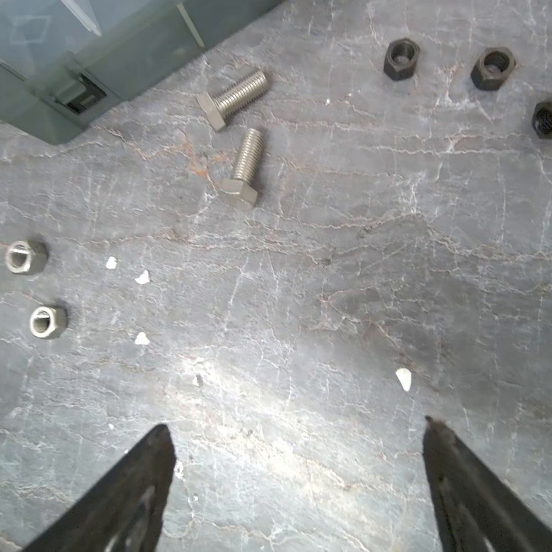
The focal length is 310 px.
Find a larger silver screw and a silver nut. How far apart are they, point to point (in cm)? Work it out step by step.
Larger silver screw: at (219, 106), depth ~ 21.8 cm
Silver nut: at (26, 254), depth ~ 24.5 cm
Offset in the image plane ~ 18.6 cm
Depth offset = 24.5 - 21.8 = 2.7 cm
Straight-line distance = sqrt(offset in the image plane**2 + depth offset**2) = sqrt(18.6**2 + 2.7**2) = 18.8 cm
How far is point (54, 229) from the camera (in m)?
0.249
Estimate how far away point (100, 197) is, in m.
0.245
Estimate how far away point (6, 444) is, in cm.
23.1
